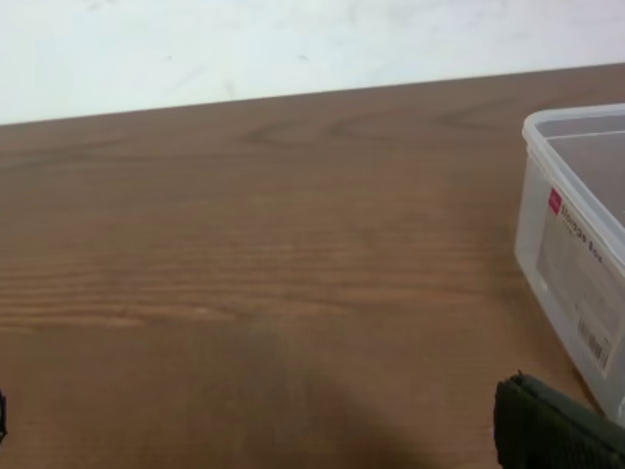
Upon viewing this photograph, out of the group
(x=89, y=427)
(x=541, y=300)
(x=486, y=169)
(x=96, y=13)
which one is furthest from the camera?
(x=96, y=13)

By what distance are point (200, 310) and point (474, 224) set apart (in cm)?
21.0

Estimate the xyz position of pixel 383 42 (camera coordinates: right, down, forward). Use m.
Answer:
(0.077, -0.213, 0.572)

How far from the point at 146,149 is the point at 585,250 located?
41.1 cm

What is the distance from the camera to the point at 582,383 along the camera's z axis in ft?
0.927

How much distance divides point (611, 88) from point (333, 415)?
485mm

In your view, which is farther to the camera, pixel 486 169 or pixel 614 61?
pixel 614 61

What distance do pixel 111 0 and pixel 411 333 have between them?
459 mm

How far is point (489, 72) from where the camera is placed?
0.605 meters

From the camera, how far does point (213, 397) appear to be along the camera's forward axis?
27.9cm

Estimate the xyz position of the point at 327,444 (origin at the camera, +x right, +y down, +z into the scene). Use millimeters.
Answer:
(6, 104, 258)

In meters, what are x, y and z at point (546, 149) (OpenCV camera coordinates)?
(0.120, -0.045, 0.279)

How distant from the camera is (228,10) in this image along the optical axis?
20.96 inches

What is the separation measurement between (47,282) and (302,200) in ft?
0.690

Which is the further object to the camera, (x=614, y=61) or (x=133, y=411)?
(x=614, y=61)

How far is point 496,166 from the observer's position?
0.454m

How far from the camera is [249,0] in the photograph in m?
0.529

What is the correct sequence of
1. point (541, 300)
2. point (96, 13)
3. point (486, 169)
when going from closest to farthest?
point (541, 300) → point (486, 169) → point (96, 13)

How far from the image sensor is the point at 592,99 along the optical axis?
545mm

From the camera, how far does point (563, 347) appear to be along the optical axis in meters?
0.301

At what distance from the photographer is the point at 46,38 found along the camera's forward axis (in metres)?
0.530

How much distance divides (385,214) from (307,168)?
0.098m
